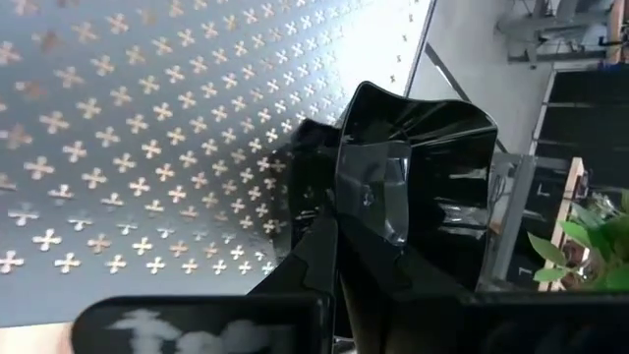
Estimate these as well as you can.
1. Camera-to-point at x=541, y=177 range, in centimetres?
239 cm
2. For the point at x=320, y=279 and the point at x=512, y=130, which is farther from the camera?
The point at x=512, y=130
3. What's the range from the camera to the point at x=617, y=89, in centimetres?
343 cm
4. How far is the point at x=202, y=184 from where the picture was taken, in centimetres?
15 cm
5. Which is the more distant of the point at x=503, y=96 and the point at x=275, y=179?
The point at x=503, y=96
